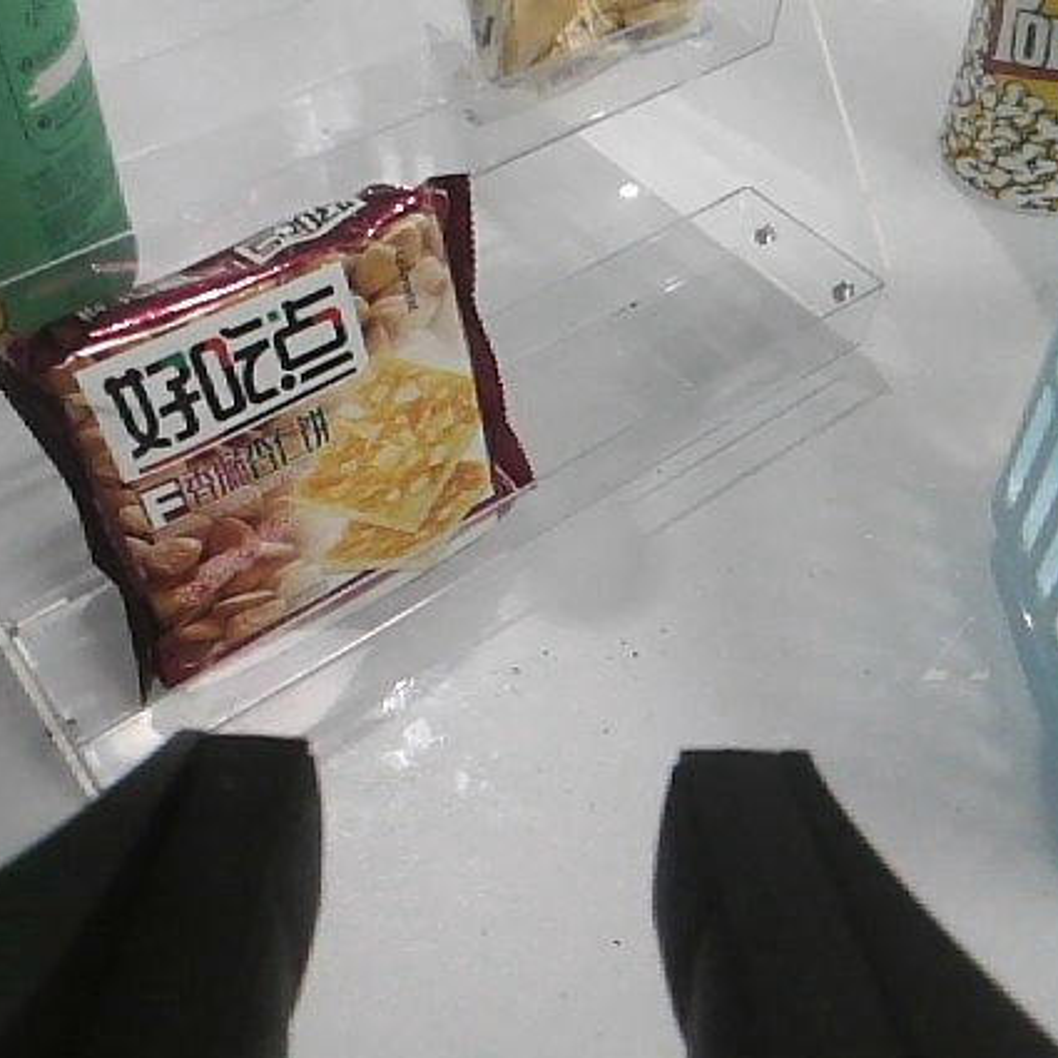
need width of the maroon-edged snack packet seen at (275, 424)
roughly 13.4 centimetres
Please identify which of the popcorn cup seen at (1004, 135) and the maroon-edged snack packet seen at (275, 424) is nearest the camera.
The maroon-edged snack packet is closest.
